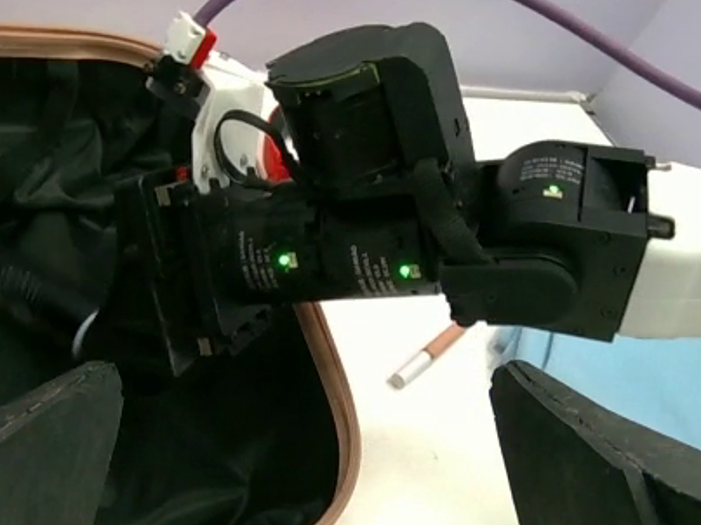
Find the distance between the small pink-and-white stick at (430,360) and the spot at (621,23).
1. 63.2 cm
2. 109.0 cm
1.
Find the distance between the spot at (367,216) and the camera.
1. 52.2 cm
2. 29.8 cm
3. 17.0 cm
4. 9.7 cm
2.
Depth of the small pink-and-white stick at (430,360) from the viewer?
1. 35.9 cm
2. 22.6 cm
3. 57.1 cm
3.
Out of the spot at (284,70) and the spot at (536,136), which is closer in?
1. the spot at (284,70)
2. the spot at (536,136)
1.
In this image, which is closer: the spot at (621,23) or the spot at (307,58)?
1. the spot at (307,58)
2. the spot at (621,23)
1.
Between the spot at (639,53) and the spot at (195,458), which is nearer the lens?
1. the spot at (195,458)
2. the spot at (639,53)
1.
